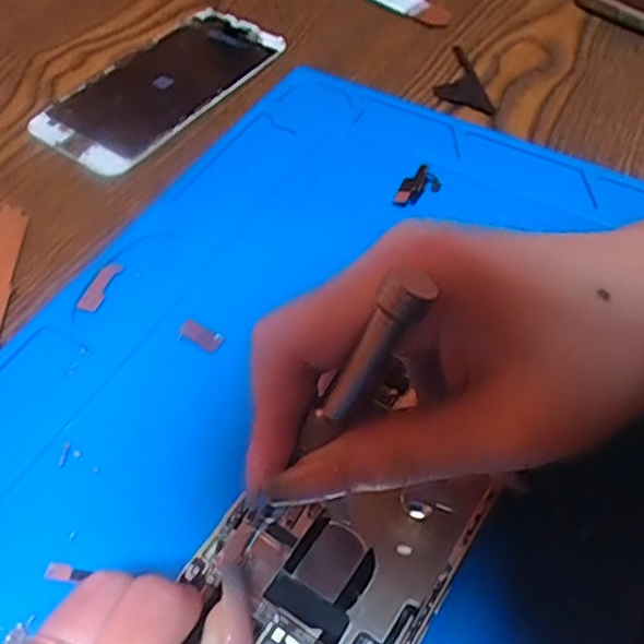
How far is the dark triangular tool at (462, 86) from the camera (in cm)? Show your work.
Edge pixels: (434, 86), (494, 115)
Actual size across the line of sight ≈ 3.5 cm
Apparent size = sqrt((494 - 434)^2 + (115 - 86)^2) = 67 px
Focal length ≈ 660 px
Distance from the camera = focal length * actual size / apparent size = 660 * 3.5 / 67 = 34.5 cm
